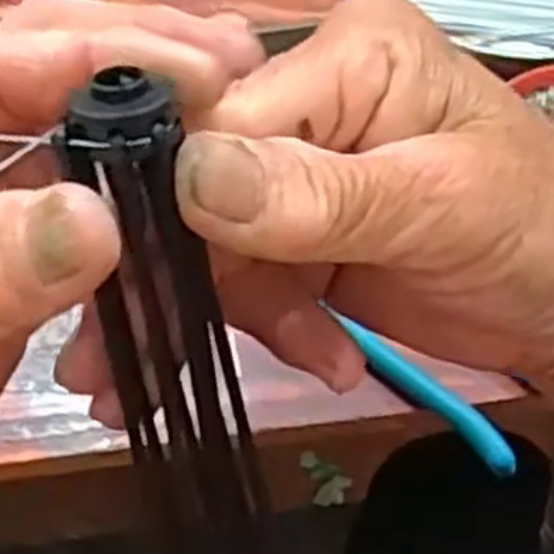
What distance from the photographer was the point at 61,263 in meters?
0.177

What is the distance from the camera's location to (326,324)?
0.240 m

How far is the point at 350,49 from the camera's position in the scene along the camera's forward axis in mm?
217

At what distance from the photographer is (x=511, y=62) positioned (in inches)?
18.42

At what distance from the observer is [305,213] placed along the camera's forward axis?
7.79 inches

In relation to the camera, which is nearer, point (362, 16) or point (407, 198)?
point (407, 198)

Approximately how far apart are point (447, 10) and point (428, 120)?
0.937 feet

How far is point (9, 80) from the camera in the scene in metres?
0.202

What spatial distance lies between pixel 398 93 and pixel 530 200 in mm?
34

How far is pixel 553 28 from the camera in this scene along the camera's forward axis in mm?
471

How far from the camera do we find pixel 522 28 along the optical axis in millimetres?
474

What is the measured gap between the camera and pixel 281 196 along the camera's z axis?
0.196 metres

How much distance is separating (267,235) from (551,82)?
28.5 centimetres

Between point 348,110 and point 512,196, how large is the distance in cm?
3.7

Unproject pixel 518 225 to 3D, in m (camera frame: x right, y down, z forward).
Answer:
(0.047, -0.010, 0.209)

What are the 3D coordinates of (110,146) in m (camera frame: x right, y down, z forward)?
(-0.028, -0.022, 0.180)

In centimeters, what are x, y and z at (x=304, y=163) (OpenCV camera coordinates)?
(0.5, -2.1, 20.1)

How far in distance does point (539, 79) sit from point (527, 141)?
0.800 ft
